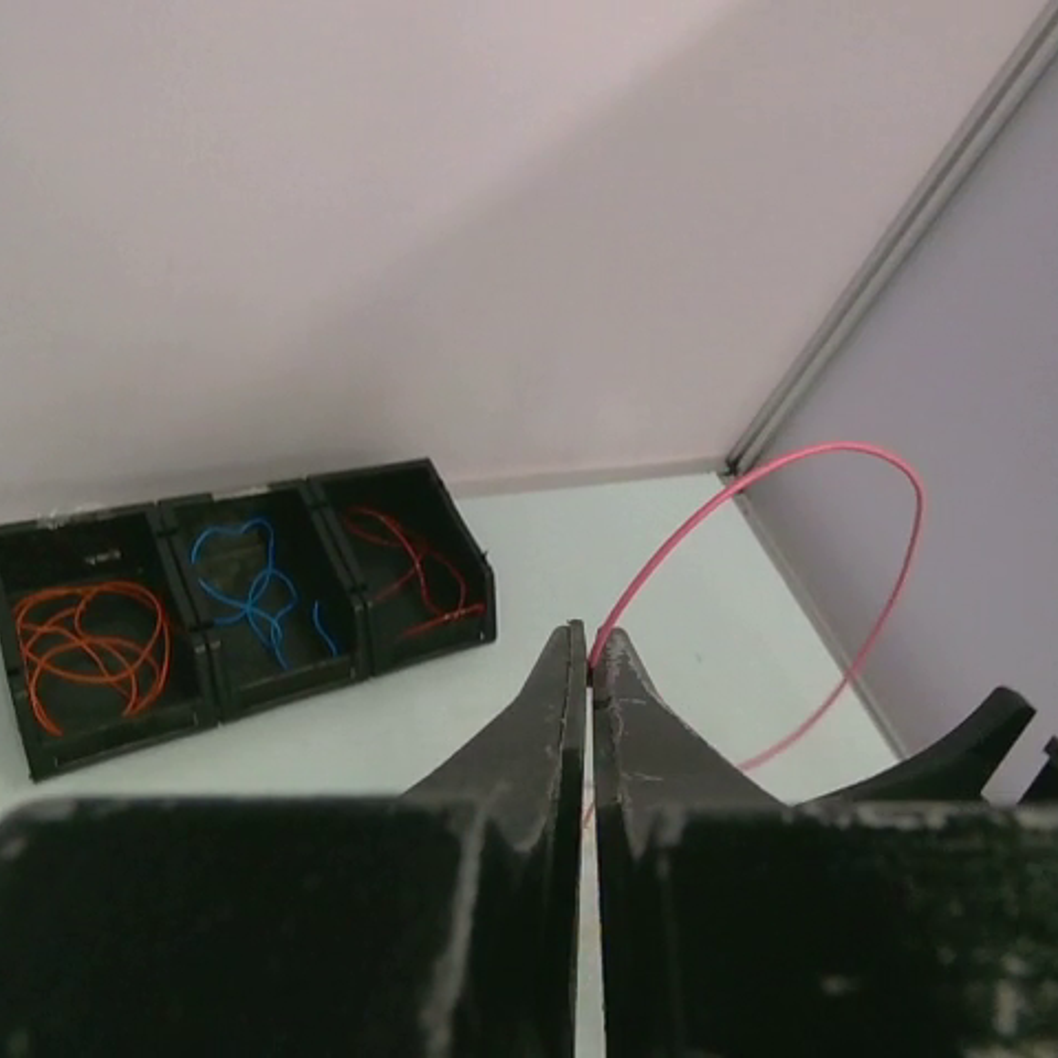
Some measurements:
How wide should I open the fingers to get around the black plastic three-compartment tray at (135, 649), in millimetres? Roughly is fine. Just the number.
180
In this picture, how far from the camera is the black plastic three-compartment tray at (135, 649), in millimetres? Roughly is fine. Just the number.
673
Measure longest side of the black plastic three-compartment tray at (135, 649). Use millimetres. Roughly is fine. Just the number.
365
